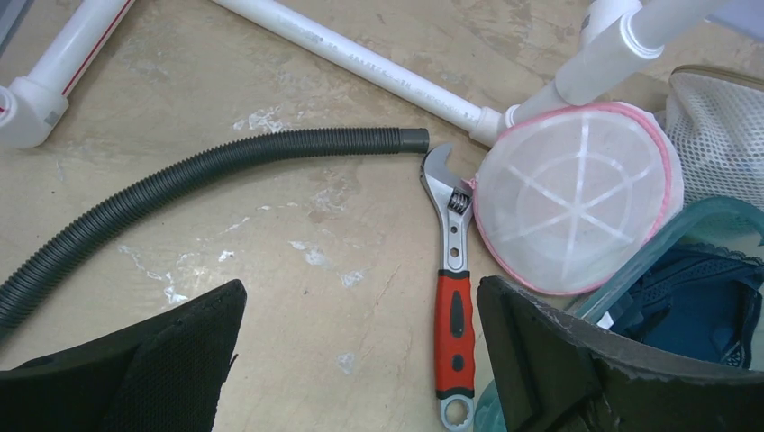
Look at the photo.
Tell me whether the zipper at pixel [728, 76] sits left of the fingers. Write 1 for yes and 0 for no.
0
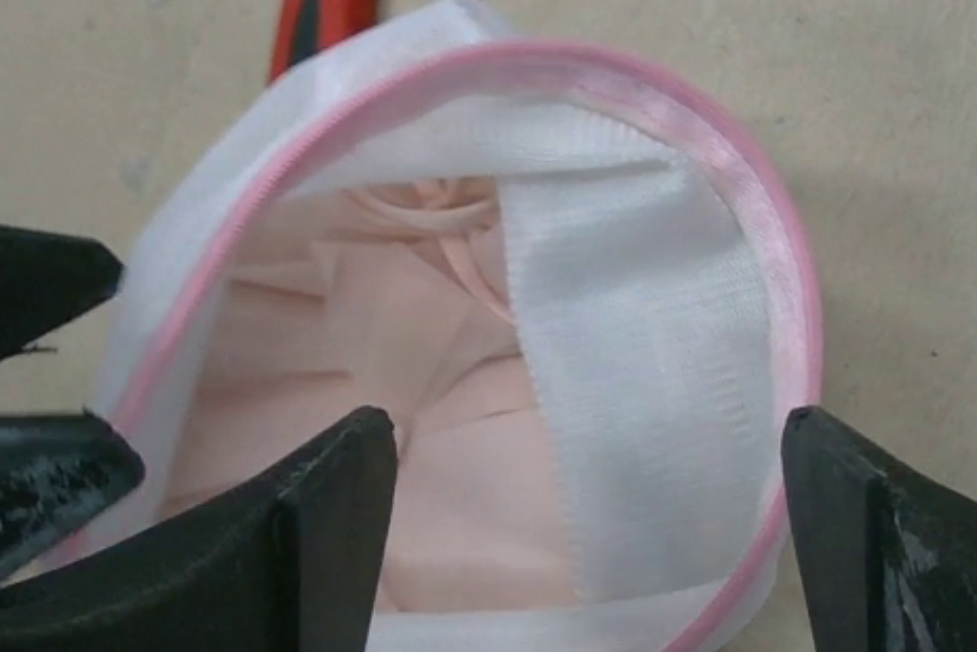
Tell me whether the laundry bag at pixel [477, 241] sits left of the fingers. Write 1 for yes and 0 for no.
1
